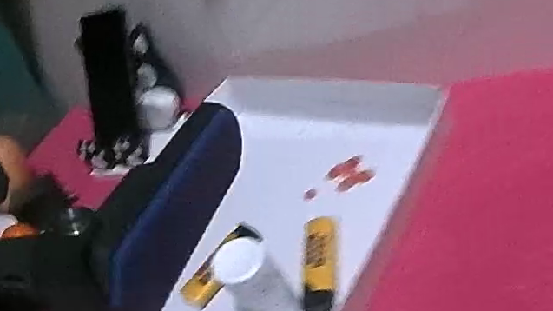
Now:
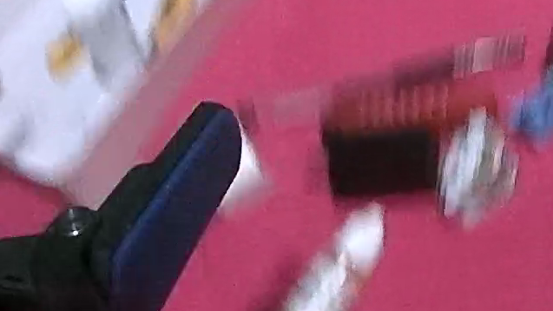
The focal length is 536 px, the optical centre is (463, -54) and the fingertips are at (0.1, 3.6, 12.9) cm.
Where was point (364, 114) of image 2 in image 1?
out of view
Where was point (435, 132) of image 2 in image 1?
out of view
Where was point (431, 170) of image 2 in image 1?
out of view
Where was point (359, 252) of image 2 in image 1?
out of view
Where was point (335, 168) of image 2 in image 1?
out of view
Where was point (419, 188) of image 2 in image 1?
out of view
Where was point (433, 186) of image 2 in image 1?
out of view
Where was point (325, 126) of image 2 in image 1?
out of view
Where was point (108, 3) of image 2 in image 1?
[260, 260]
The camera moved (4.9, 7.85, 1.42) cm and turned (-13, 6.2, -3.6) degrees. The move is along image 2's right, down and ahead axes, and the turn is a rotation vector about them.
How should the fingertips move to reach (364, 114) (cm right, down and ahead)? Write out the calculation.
In image 1: out of view, so can't triangulate
Estimated depth ~ 22.6 cm
Right of the camera ~ -4.4 cm
Down from the camera ~ 7.4 cm
Offset = (right, down, depth) - fingertips = (-4.4, 7.4, 22.6) - (0.1, 3.6, 12.9) = (-4.5, 3.8, 9.7) cm
If I closed now, would that point be between the fingertips? no
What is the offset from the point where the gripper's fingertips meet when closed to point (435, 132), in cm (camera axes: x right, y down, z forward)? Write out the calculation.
In image 1: out of view, so can't triangulate
Estimated depth ~ 20.3 cm
Right of the camera ~ -1.1 cm
Down from the camera ~ 7.4 cm
Offset = (right, down, depth) - fingertips = (-1.1, 7.4, 20.3) - (0.1, 3.6, 12.9) = (-1.2, 3.8, 7.4) cm
If I closed now, would that point be between the fingertips? no
